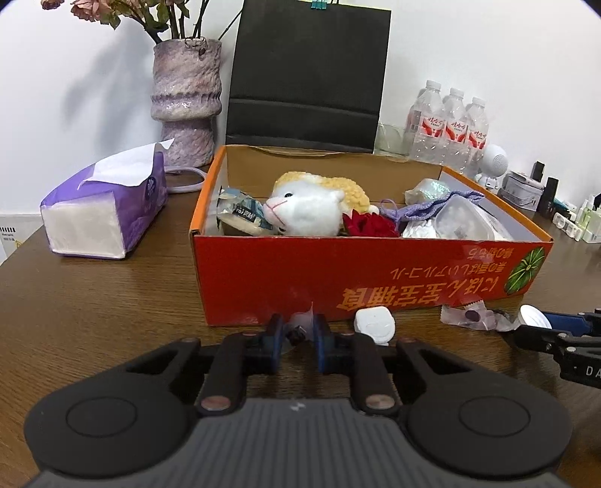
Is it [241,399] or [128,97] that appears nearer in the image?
[241,399]

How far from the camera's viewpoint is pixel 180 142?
1.432ft

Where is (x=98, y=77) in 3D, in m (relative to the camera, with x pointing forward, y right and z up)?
(0.427, -0.464, 0.406)

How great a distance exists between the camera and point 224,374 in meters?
0.072

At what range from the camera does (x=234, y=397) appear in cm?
6.1

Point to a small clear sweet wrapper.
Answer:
(301, 327)

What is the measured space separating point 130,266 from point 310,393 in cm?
18.6

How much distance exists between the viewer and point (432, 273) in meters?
0.179

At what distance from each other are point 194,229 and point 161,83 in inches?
15.51

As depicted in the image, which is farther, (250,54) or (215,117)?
(215,117)

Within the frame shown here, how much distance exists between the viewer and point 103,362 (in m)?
0.136

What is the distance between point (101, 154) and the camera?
52.8cm

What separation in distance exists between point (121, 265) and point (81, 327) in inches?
3.04

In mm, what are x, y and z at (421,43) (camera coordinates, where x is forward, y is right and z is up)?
(432, 260, 446)

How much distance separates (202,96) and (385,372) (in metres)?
0.483

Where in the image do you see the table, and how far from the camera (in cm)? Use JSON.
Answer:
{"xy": [113, 308], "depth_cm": 17.5}

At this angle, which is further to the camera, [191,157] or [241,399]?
[191,157]

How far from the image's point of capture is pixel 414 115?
50.5 cm

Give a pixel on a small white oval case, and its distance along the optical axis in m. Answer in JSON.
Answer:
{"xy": [375, 325], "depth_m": 0.176}

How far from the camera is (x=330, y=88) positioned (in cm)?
40.4

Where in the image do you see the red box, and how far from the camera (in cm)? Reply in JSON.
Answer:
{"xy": [375, 274], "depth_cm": 16.9}

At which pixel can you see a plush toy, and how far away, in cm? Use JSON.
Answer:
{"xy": [311, 205], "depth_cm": 21.0}
